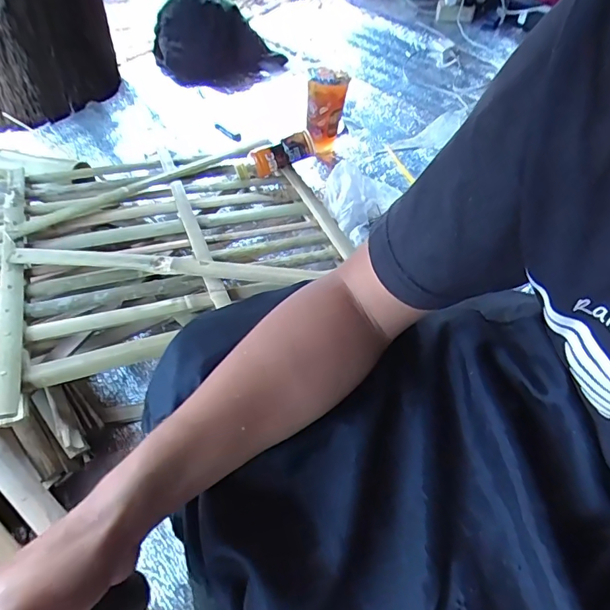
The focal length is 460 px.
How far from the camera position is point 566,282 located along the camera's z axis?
268 millimetres

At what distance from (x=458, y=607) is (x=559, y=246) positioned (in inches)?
9.48

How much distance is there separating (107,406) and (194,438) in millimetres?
372

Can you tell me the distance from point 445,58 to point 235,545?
1266 millimetres

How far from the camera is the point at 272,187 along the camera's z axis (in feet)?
2.726

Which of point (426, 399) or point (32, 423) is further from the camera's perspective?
point (32, 423)

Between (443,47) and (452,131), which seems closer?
(452,131)

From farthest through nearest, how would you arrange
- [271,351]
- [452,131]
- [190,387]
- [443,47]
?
[443,47] → [452,131] → [190,387] → [271,351]

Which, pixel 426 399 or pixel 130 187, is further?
pixel 130 187

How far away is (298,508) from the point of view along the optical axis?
333mm

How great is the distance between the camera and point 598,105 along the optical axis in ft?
0.669

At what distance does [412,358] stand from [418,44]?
3.838 ft

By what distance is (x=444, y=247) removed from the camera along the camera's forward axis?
290 millimetres

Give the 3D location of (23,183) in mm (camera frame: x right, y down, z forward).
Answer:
(-453, -195, 741)

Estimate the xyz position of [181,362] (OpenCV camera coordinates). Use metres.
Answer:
(-0.104, 0.048, 0.387)

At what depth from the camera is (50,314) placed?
56.2 centimetres

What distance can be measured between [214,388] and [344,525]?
136 mm

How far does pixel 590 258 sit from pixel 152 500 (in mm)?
285

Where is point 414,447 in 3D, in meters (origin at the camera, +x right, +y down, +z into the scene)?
(0.086, 0.111, 0.361)

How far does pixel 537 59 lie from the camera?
8.86 inches

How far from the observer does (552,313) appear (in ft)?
0.965

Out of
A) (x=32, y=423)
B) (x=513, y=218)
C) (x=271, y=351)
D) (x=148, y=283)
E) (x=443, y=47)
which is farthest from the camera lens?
(x=443, y=47)

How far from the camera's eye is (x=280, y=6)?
1.417 meters
